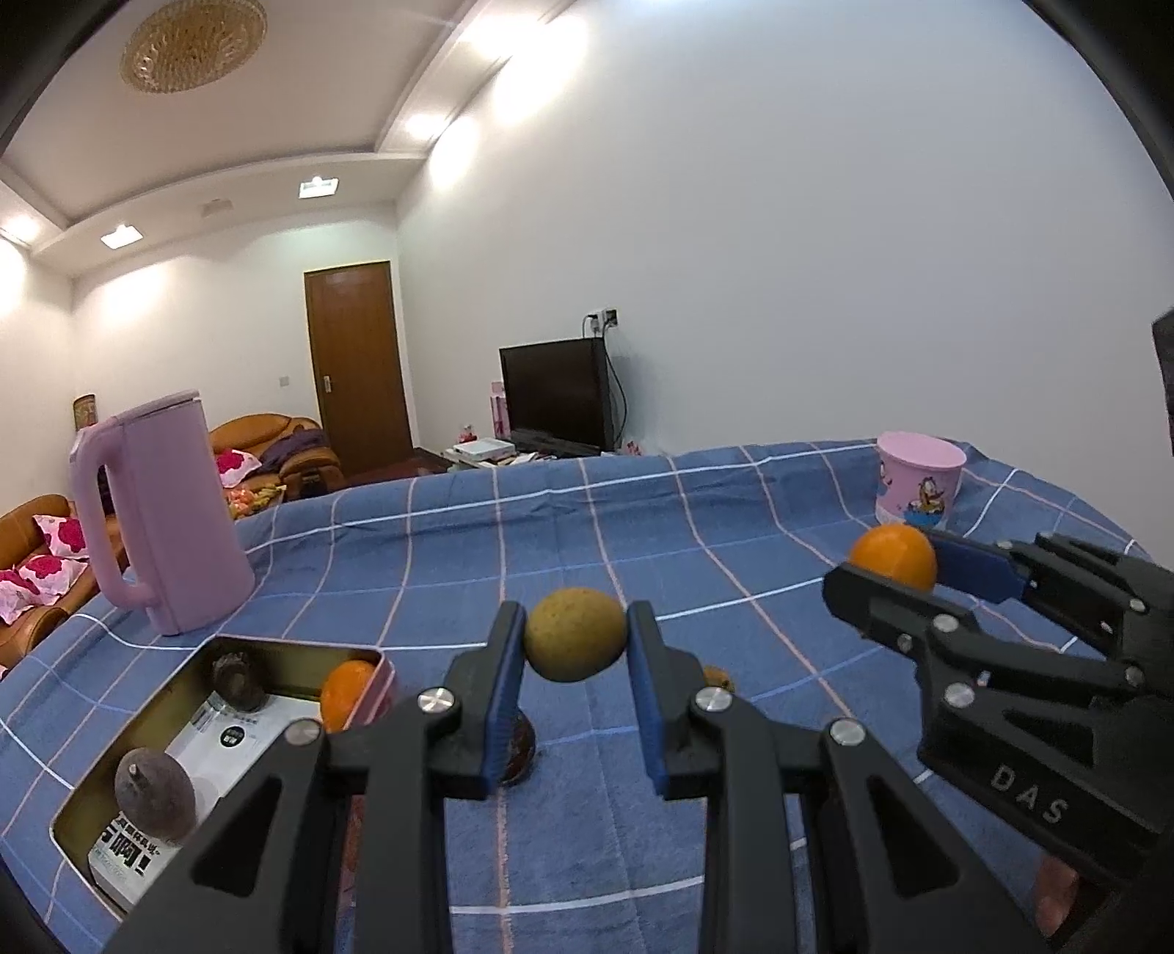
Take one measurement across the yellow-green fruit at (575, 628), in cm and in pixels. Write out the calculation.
Physical span ≈ 2.4 cm
Edges: (575, 587), (575, 682)
Span in pixels = 682 − 587 = 95 px
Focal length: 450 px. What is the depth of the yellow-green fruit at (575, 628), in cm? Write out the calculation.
Distance = focal length × physical span / span in pixels = 450 × 2.4 / 95 = 11.4 cm
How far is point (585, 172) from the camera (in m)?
1.51
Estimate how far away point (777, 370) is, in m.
1.16
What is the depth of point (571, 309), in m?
1.87
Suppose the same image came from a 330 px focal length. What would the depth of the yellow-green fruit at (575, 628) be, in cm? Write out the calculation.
Distance = focal length × physical span / span in pixels = 330 × 2.4 / 95 = 8.3 cm
